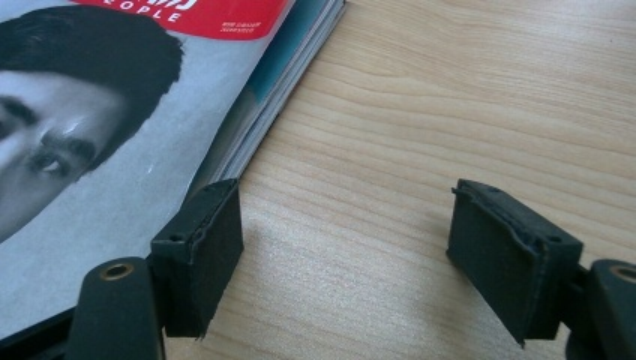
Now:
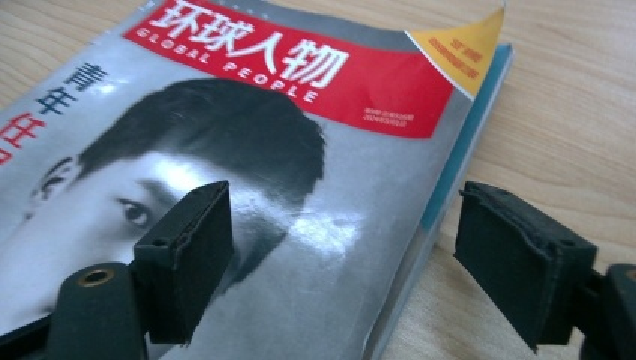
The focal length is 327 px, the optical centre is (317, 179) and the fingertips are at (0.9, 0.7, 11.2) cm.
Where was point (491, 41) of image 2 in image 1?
out of view
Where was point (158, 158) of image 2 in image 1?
[12, 76]
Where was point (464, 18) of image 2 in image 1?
out of view
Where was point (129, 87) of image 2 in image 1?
out of view
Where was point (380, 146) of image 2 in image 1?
[230, 49]
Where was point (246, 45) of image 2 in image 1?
out of view
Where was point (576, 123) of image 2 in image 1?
[409, 31]
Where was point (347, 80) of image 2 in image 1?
[209, 2]
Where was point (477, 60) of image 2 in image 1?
out of view
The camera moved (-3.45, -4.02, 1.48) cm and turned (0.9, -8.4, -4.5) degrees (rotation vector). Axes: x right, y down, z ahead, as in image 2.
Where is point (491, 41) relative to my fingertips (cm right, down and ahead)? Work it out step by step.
Match in image 1: out of view, so can't triangulate
Depth by eye ≈ 15.3 cm
Right of the camera = (x - centre x) × depth / focal length = (491 - 317) × 15.3 / 327 = 8.1 cm
Down from the camera = (y - centre y) × depth / focal length = (41 - 179) × 15.3 / 327 = -6.5 cm
Offset = (right, down, depth) - fingertips = (8.1, -6.5, 15.3) - (0.9, 0.7, 11.2) = (7.2, -7.2, 4.1) cm
Between the fingers? no
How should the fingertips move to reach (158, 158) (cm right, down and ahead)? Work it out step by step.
Match in image 1: (12, 76)
Lens distortion: small
Corrected for the turn = (12, 76) rotated by (-0.9, 8.4, 4.5) degrees = (100, 73)
Shift in y = 73 - 158 = -85 px
Pixels from centre = 73 - 179 = -106 px
Depth = (focal length × move down - pixels from centre × move ahead) / shift = (327 × (-4.02) - (-106) × 1.48) / (-85) = (-1314.54 - (-156.88)) / (-85) = -1157.66 / (-85) = 13.6 cm
Right of the camera = (x - centre x) × depth / focal length = (158 - 317) × 13.6 / 327 = -6.6 cm
Down from the camera = (y - centre y) × depth / focal length = (158 - 179) × 13.6 / 327 = -0.9 cm
Offset = (right, down, depth) - fingertips = (-6.6, -0.9, 13.6) - (0.9, 0.7, 11.2) = (-7.5, -1.6, 2.4) cm
Between the fingers? no
